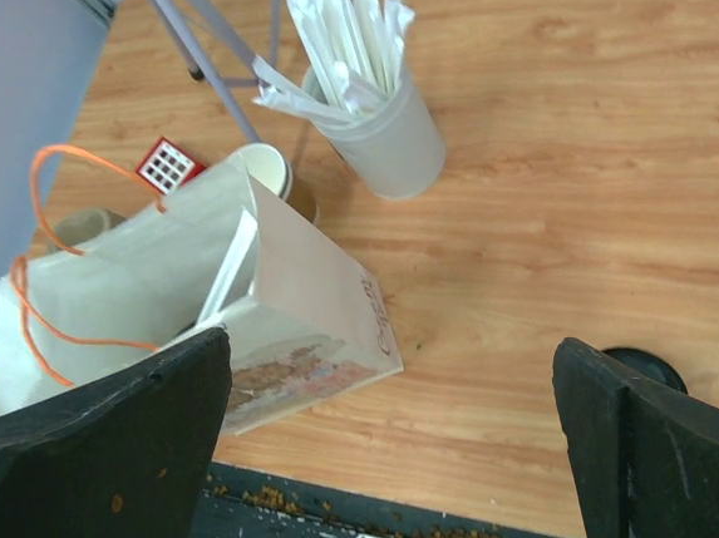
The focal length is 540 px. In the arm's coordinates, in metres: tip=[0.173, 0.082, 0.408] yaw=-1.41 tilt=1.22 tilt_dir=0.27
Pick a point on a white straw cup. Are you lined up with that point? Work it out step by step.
White straw cup: at (392, 146)
Going straight down, the gripper lands at: (532, 423)
Gap right in the picture ≈ -0.108 m
Gap up in the picture ≈ 0.262 m
Picture right, in the arm's axes = (cos(yaw), sin(yaw)) = (cos(-1.41), sin(-1.41)) = (0.160, -0.987)
Picture up, in the arm's axes = (-sin(yaw), cos(yaw)) = (0.987, 0.160)
Move = gap right · picture right + gap up · picture up = -0.108 · (0.160, -0.987) + 0.262 · (0.987, 0.160) = (0.241, 0.149) m
Target = tip + move = (0.173, 0.082) + (0.241, 0.149) = (0.414, 0.231) m
Distance to move = √(0.241² + 0.149²) = 0.283 m
Lined up (within 0.02 m)? 0.283 ≥ 0.02, so no
